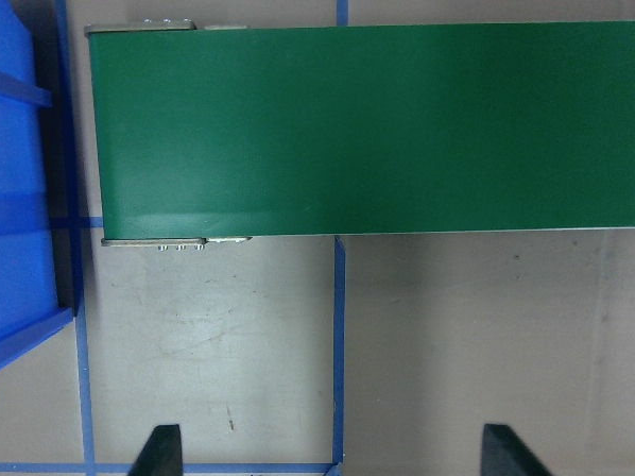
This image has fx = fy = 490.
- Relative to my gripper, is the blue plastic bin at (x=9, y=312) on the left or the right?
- Left
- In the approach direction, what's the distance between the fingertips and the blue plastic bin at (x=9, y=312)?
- About 208 millimeters
